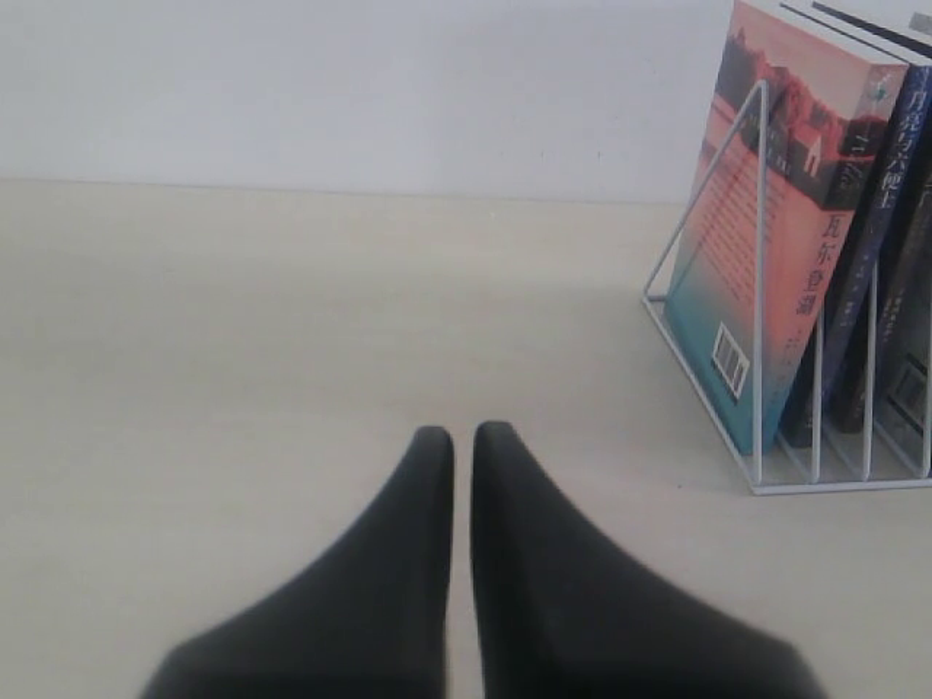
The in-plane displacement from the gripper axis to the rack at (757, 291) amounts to 15.6 centimeters right and 5.1 centimeters down.
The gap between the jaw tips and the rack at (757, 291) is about 31.3 centimeters.
